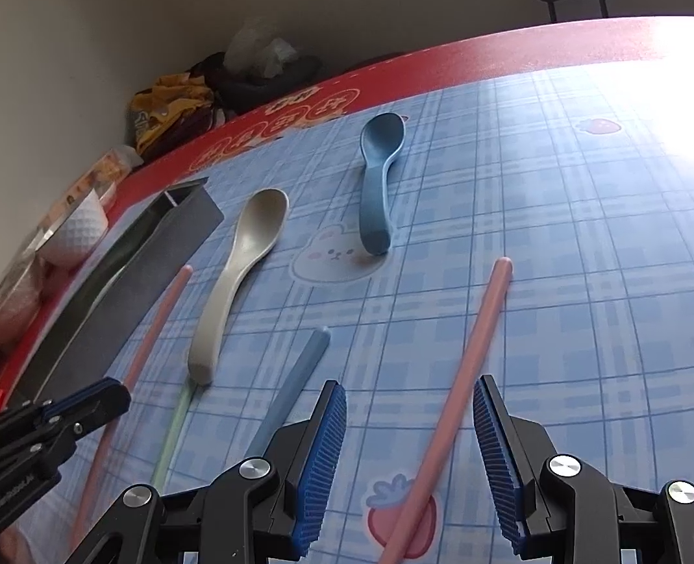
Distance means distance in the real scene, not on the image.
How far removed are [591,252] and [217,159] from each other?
49.4 centimetres

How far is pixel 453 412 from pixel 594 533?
8.5 centimetres

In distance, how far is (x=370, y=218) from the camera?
21.4cm

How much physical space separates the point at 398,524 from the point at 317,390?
0.070 meters

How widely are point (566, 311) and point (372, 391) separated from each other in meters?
0.083

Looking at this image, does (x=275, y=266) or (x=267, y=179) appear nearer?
(x=275, y=266)

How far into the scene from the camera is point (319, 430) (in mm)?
90

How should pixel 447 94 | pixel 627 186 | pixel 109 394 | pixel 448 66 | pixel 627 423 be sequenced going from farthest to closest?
pixel 448 66 > pixel 447 94 > pixel 109 394 > pixel 627 186 > pixel 627 423

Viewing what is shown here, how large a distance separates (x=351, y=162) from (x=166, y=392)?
0.216 meters

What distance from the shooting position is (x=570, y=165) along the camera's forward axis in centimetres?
19.6

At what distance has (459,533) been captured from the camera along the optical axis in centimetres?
10.3

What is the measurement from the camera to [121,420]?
8.74 inches

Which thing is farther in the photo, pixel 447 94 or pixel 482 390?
pixel 447 94

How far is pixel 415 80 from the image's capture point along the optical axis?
1.335 ft

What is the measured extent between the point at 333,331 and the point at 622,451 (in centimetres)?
13.4

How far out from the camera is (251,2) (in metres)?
1.106

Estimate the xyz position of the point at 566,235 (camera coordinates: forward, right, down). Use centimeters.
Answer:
(16.4, 10.0, -2.2)

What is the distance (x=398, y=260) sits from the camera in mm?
203

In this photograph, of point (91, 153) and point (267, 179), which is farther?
point (91, 153)

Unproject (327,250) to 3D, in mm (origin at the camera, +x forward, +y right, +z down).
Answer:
(238, -12, -18)

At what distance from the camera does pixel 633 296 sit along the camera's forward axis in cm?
12.7

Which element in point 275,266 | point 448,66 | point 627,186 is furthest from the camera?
point 448,66

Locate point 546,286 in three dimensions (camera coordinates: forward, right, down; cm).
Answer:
(15.1, 8.1, 0.1)
